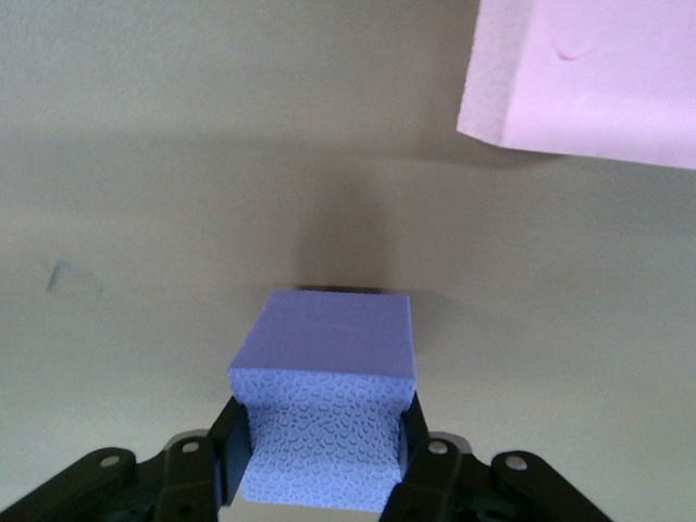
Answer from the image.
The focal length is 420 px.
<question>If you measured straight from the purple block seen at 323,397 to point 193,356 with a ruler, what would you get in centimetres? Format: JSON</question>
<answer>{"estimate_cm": 10.7}</answer>
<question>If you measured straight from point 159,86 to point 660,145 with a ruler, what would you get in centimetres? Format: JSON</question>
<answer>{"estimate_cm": 17.3}</answer>
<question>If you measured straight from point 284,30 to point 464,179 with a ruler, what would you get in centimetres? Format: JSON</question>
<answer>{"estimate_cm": 9.2}</answer>
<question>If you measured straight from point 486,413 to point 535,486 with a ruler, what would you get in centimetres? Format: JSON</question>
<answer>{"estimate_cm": 13.3}</answer>
